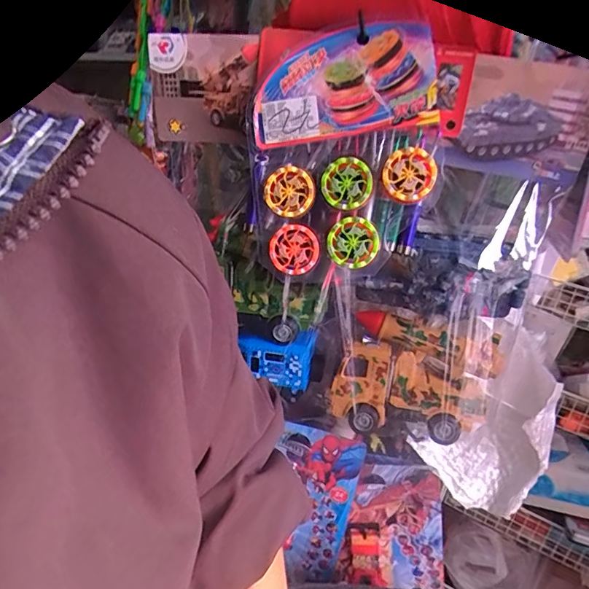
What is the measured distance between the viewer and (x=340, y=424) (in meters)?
0.463

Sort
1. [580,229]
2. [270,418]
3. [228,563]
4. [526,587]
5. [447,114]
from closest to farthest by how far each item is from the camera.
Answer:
[228,563], [270,418], [447,114], [580,229], [526,587]

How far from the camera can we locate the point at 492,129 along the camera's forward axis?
0.369 metres

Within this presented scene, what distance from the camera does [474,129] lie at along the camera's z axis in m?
0.373

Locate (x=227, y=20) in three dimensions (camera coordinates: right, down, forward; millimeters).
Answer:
(-247, -1018, 1677)

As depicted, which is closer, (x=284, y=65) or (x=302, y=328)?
(x=284, y=65)

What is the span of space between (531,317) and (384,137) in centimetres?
31.3

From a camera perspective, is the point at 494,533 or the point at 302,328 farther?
the point at 494,533

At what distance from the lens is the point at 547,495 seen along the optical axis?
0.522m

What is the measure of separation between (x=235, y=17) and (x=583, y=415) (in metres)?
1.703

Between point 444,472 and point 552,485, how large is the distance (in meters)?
0.140

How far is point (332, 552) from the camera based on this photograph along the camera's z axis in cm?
49.9

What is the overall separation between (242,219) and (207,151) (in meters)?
0.073

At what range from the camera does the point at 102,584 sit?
0.144 metres

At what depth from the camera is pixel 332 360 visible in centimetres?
49.8

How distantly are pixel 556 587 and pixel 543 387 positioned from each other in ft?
0.939

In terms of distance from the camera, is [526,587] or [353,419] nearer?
[353,419]

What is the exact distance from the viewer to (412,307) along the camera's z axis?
1.373 ft

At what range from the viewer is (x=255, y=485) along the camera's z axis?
289 millimetres

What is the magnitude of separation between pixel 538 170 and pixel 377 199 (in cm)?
13.4

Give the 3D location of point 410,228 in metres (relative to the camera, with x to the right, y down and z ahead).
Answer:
(0.100, -0.057, 0.392)

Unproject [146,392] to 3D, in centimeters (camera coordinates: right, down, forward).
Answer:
(-5.7, 3.8, 17.4)

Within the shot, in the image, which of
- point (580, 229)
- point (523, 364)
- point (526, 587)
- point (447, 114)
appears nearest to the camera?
point (447, 114)
